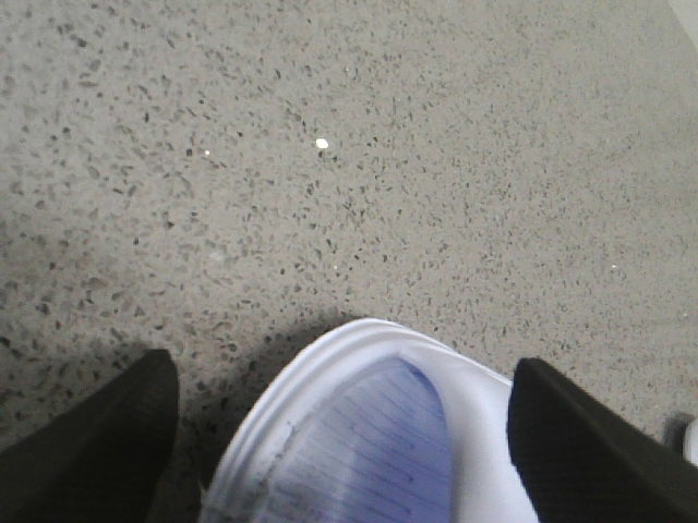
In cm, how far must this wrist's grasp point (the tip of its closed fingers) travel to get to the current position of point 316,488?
3.3

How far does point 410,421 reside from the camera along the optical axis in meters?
0.148

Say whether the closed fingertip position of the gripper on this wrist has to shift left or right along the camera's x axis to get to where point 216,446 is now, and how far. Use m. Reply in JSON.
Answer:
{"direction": "left", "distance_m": 0.033}

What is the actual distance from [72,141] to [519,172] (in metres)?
0.193

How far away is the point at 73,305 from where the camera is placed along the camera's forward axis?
4.74 inches

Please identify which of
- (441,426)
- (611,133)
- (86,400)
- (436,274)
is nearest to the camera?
(86,400)

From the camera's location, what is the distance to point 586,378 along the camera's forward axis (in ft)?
0.827

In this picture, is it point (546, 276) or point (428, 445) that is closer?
point (428, 445)

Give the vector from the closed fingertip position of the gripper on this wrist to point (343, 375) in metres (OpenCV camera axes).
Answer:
(-0.001, 0.002, 0.021)

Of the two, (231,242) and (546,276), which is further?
(546,276)

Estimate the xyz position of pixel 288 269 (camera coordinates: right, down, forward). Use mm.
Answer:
(-18, 9, 159)

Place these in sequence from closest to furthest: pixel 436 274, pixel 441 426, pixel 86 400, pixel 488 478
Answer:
pixel 86 400 → pixel 488 478 → pixel 441 426 → pixel 436 274

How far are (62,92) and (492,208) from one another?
0.168 metres

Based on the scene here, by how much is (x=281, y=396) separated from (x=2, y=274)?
6.5cm

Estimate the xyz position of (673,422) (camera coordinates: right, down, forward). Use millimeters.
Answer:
(179, 101, 300)

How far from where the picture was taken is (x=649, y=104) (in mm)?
385

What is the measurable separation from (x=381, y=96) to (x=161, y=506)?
15.0 cm

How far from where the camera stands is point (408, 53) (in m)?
0.219

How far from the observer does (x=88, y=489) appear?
0.073m

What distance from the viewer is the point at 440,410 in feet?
0.465

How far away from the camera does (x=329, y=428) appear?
5.34 inches

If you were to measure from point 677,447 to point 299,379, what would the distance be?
0.266 metres

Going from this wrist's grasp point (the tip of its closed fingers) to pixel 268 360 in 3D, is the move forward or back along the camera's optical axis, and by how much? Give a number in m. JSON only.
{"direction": "forward", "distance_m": 0.032}

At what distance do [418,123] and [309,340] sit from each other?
0.102 meters

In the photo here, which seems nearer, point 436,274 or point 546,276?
point 436,274

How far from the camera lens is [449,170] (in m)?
0.220

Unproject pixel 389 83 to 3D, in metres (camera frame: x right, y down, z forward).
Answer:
(0.016, -0.060, 0.208)
